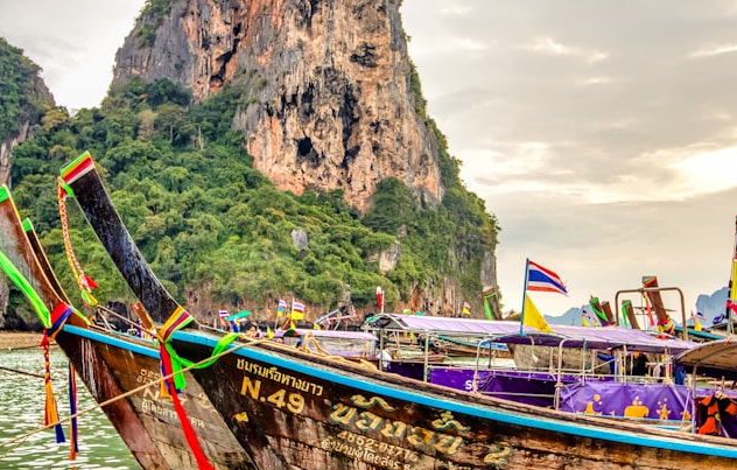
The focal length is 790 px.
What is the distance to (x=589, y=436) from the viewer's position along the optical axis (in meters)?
6.60

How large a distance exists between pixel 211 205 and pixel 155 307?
66.3 meters

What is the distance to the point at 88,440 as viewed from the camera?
13825 millimetres

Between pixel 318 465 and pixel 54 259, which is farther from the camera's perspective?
pixel 54 259

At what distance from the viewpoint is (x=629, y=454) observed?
6701 mm

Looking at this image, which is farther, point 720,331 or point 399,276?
point 399,276

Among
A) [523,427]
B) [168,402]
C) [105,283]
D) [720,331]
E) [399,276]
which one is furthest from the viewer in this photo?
[399,276]

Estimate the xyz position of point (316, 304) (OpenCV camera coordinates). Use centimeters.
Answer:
(-432, 579, 6563)

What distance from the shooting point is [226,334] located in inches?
275

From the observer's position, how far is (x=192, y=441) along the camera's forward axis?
8283mm

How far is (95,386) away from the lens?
31.1 ft

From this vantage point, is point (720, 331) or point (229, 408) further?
point (720, 331)

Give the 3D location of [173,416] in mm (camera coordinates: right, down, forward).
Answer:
(-2253, 2093, 9154)

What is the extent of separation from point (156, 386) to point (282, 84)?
72.5 meters

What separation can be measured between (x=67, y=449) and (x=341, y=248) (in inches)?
2371

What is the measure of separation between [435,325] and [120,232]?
5.99m

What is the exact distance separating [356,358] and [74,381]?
3671 mm

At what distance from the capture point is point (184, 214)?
71690mm

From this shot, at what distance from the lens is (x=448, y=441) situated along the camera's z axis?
6600mm

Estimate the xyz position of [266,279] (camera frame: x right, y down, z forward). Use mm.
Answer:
(-8123, 3504, 62732)

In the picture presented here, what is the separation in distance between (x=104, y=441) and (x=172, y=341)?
7.56 meters

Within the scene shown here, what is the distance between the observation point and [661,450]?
6749mm

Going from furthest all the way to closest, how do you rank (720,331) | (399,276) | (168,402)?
1. (399,276)
2. (720,331)
3. (168,402)
